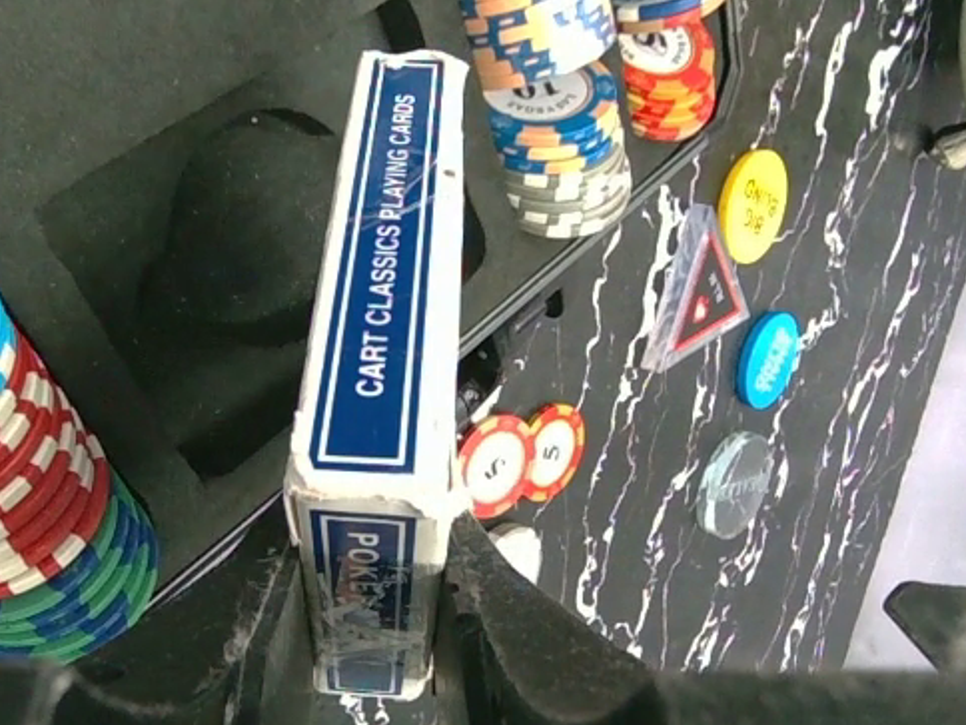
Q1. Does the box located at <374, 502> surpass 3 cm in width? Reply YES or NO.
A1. NO

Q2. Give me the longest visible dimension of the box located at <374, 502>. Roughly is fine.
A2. ~10 cm

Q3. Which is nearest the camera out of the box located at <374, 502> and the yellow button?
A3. the box

